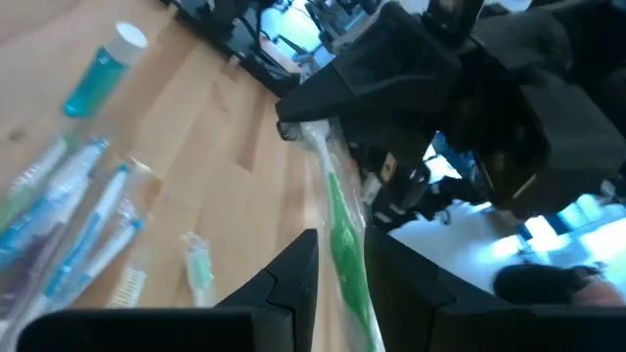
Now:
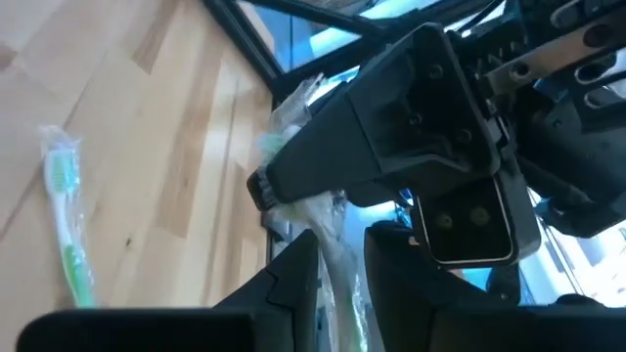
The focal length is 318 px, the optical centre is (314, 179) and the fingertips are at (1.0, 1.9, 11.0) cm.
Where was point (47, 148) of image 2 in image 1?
[187, 250]
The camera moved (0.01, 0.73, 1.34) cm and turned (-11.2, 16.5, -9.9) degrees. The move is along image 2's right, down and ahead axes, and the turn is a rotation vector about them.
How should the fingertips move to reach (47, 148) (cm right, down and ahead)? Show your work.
In image 1: (187, 250)
Lens distortion: small, but there's too little parallax to triangulate reliably
Depth ~ 21.8 cm
Right of the camera ~ -18.6 cm
Down from the camera ~ -2.2 cm
From the fingertips = (right, down, depth) - fingertips = (-18.6, -2.2, 21.8) - (1.0, 1.9, 11.0) = (-19.6, -4.1, 10.8) cm
Would closing now pinch that exact spot? no
